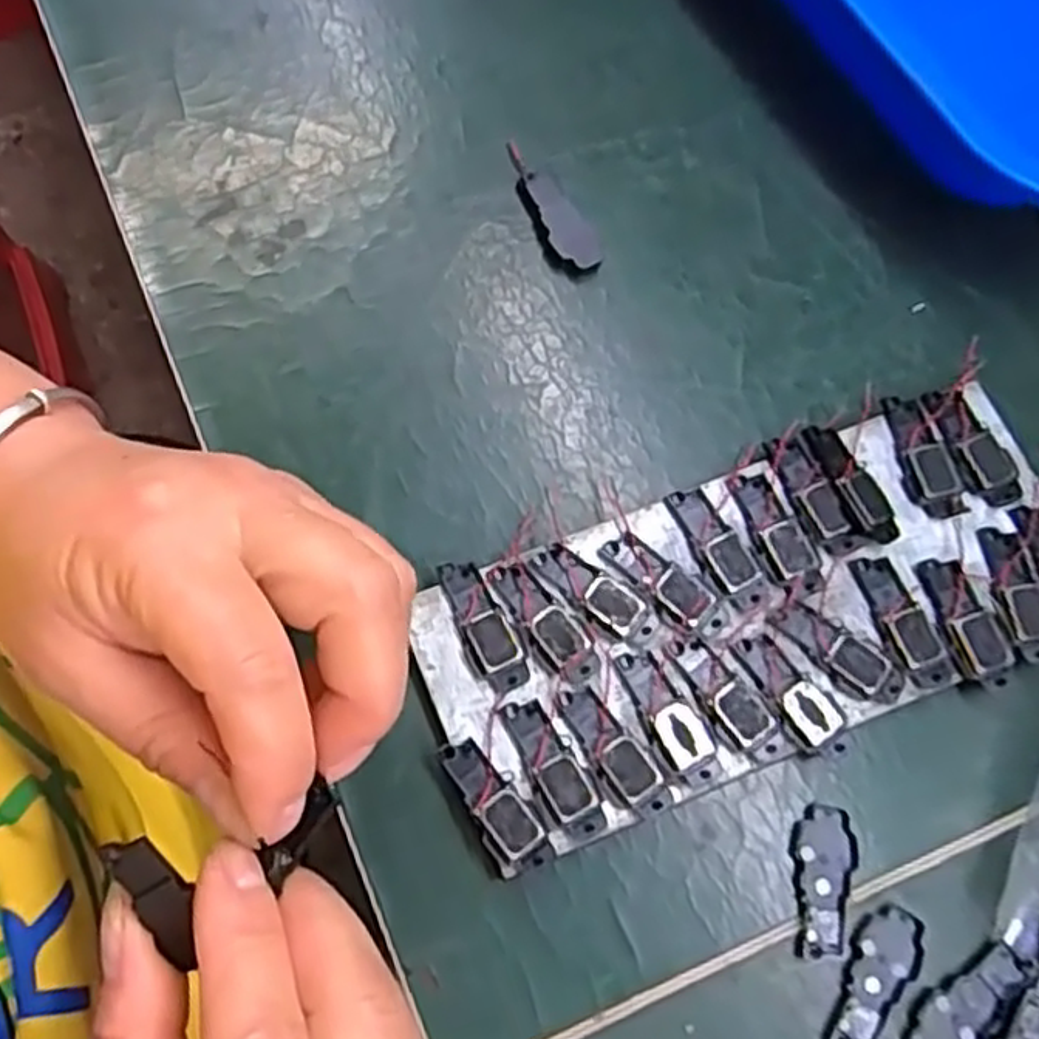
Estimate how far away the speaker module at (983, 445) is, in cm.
29.0
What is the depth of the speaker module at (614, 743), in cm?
25.9
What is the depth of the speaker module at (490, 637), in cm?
27.0
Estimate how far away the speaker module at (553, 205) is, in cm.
31.8
